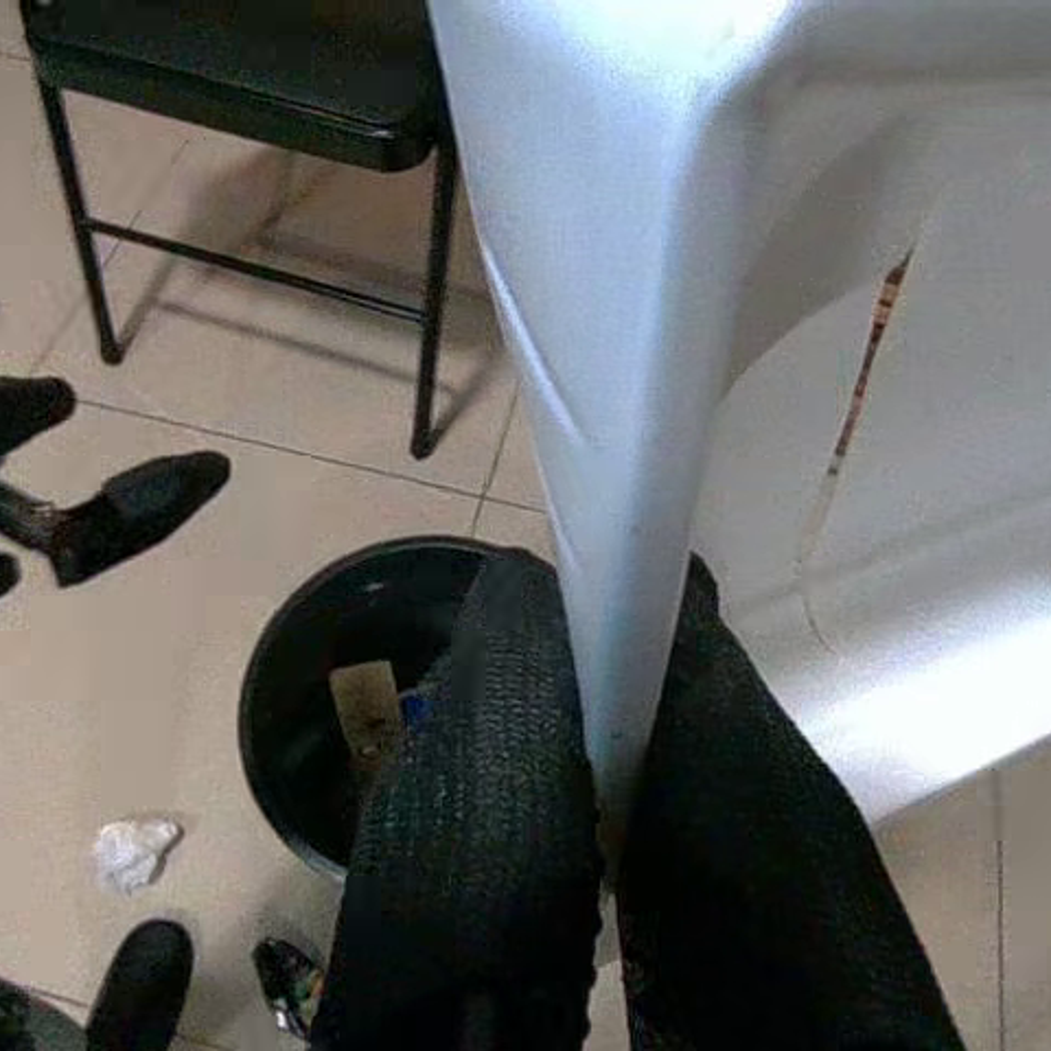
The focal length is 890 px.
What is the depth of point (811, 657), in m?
0.255
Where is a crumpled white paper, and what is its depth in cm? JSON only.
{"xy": [134, 852], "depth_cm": 76.4}
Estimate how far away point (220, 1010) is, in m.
0.734
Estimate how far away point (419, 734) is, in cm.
6.6
